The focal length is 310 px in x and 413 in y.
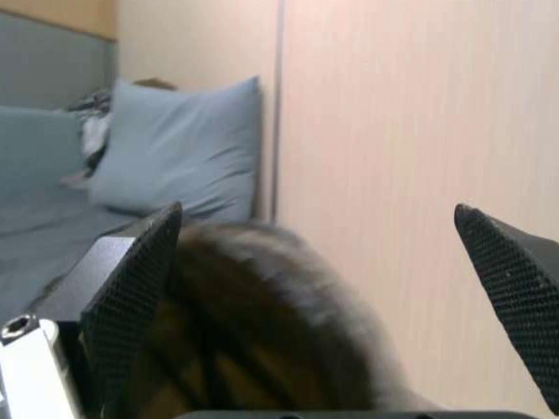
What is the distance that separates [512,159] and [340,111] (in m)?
0.43

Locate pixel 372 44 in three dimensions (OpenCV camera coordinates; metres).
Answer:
(0.244, -0.325, 0.812)

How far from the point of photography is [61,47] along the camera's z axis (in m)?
1.51

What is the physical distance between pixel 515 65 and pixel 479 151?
140mm

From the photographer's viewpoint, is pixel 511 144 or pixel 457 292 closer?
pixel 511 144

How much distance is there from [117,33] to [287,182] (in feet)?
4.25

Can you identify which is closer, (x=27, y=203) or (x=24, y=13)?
(x=27, y=203)

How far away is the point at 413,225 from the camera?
77.4cm

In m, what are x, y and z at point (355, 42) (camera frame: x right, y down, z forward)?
(0.206, -0.343, 0.845)

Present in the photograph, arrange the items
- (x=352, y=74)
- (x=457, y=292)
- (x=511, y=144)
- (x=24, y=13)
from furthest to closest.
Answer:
(x=24, y=13)
(x=352, y=74)
(x=457, y=292)
(x=511, y=144)

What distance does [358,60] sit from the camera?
842 mm

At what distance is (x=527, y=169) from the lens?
600 mm

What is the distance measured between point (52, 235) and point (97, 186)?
0.32 m

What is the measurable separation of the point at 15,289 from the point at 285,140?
28.59 inches

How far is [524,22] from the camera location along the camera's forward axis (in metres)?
0.59

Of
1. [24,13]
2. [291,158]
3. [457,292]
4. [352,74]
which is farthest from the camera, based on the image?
[24,13]

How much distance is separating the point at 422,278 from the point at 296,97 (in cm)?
54.4

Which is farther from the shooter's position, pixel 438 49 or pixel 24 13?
pixel 24 13

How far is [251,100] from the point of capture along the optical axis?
105.7 centimetres

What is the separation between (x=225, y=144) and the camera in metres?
1.04

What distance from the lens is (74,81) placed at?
153.3 cm

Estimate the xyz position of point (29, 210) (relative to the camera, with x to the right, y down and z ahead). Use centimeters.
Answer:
(-56.8, 0.2, 73.3)

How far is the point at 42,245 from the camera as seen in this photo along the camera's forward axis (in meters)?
0.58
